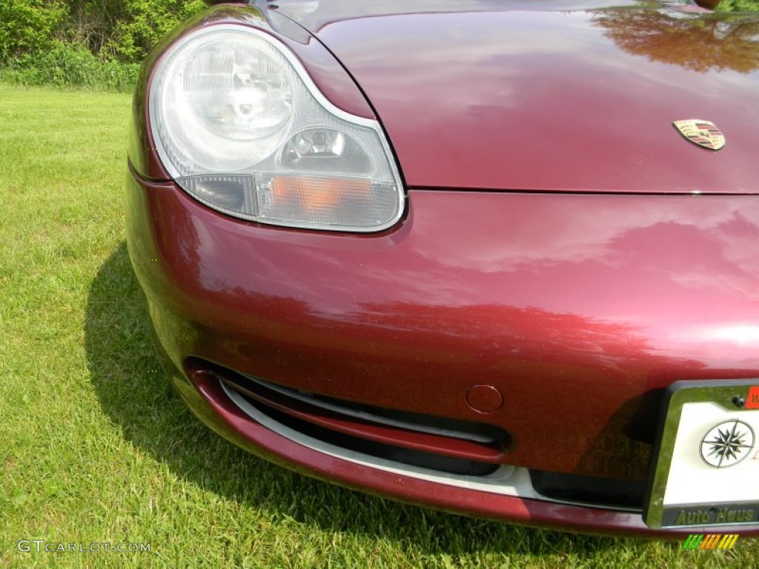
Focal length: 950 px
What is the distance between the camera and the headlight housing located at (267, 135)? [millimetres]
1368 mm
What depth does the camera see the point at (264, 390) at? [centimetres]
137.0 cm
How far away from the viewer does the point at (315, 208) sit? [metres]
1.291 m
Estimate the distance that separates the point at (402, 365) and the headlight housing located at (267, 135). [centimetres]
40.4 cm
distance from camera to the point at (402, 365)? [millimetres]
1207 mm
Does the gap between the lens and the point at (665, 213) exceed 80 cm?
yes
